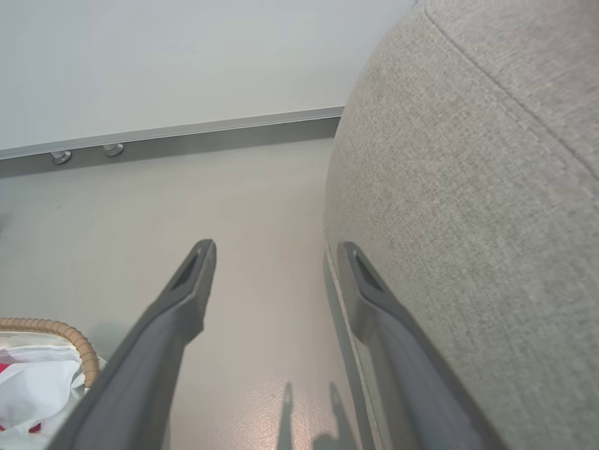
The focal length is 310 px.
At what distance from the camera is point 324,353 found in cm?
38.0

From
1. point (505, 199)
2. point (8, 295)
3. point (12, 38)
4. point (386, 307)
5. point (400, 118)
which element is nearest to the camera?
point (386, 307)

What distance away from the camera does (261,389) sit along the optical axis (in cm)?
35.4

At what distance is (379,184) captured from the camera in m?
0.180

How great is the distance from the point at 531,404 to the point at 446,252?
0.187 feet

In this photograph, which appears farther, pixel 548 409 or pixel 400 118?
pixel 400 118

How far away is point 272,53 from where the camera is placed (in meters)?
0.453

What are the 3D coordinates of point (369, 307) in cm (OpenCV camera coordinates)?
(1.8, 2.2, 8.4)

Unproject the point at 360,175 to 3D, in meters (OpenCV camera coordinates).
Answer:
(0.039, -0.032, 0.202)

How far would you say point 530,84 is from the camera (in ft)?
0.405

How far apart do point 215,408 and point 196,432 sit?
31 millimetres

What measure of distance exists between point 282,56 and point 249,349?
1.384 feet

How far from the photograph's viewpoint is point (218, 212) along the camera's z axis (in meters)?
0.507

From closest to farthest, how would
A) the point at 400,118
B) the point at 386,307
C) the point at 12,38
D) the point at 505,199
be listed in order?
1. the point at 386,307
2. the point at 505,199
3. the point at 400,118
4. the point at 12,38

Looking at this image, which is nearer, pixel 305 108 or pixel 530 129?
pixel 530 129

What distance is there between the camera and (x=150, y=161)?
1.922 feet

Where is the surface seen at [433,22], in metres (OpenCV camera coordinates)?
(0.074, -0.112, 0.175)

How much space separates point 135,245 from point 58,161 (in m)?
0.312

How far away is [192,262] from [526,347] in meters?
0.109

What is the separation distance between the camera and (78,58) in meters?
0.403

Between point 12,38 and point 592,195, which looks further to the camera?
point 12,38

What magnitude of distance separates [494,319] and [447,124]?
8.4 centimetres

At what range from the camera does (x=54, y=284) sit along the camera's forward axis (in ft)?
1.399
